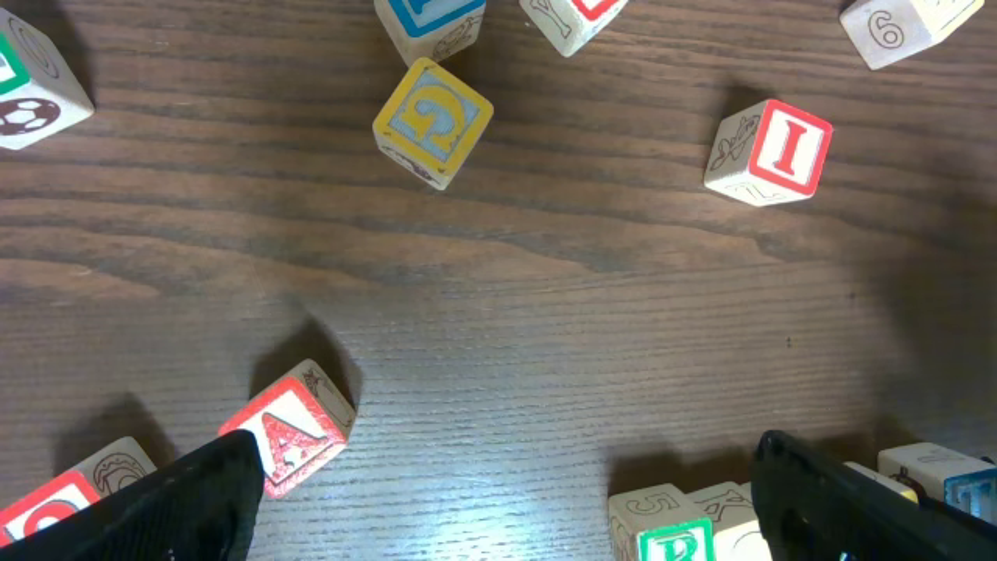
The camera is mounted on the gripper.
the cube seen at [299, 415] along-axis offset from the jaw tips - 0.06 m
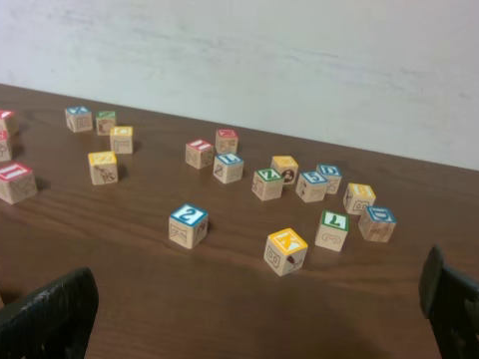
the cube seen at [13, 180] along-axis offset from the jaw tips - 0.24 m
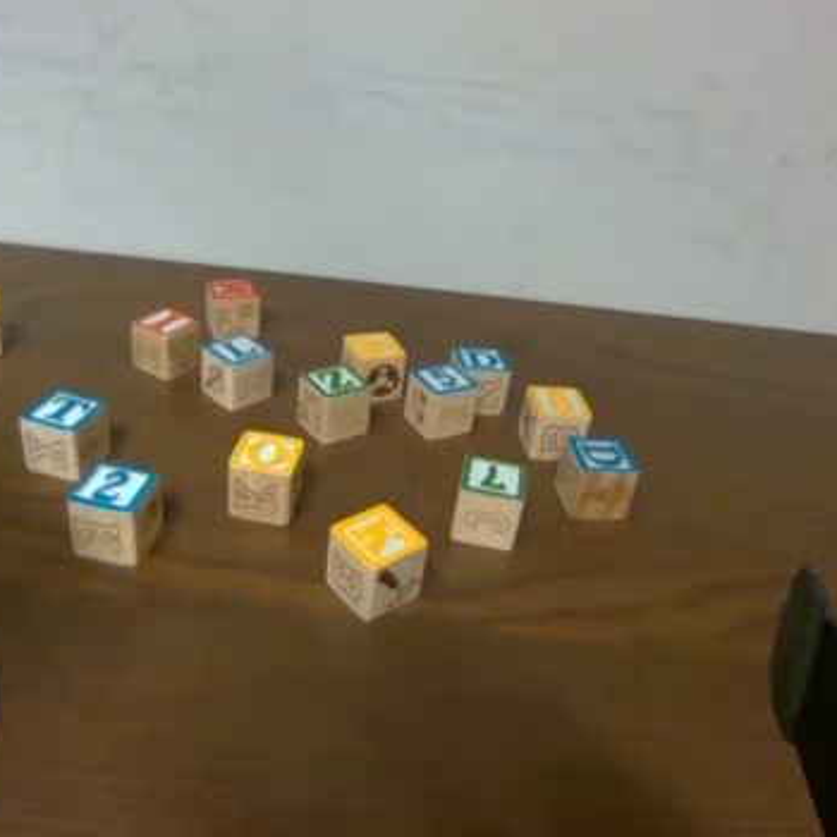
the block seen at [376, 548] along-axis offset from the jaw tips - 0.19 m
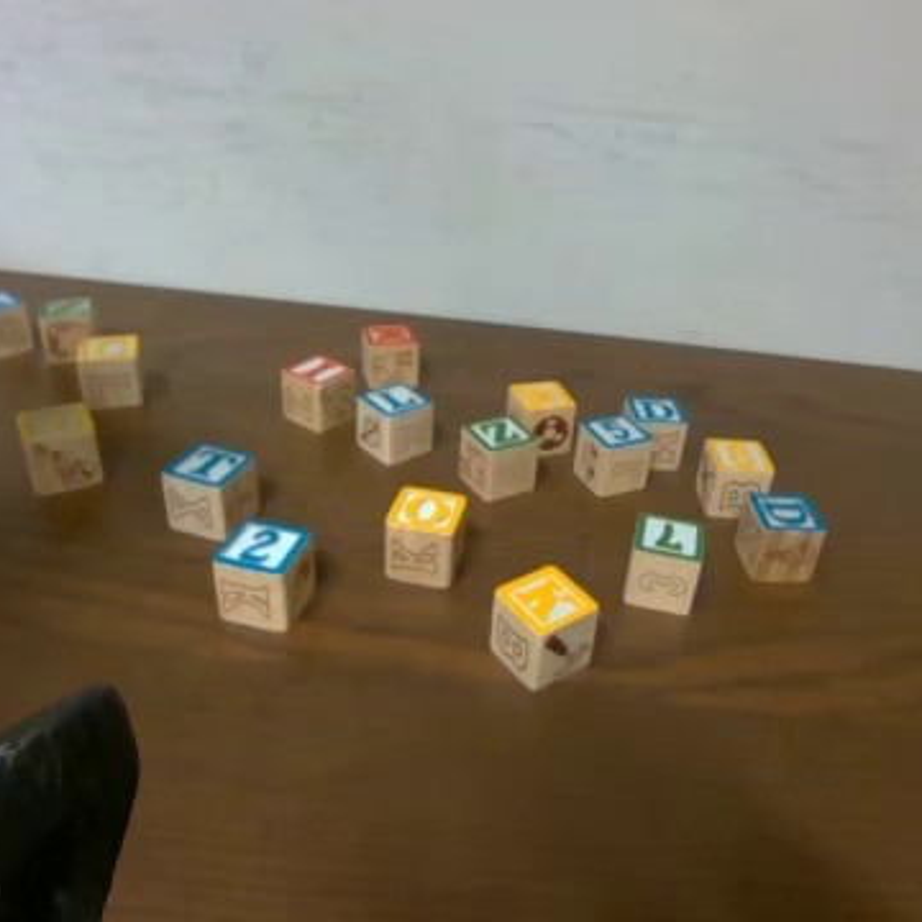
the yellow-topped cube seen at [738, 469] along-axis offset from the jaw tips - 0.31 m
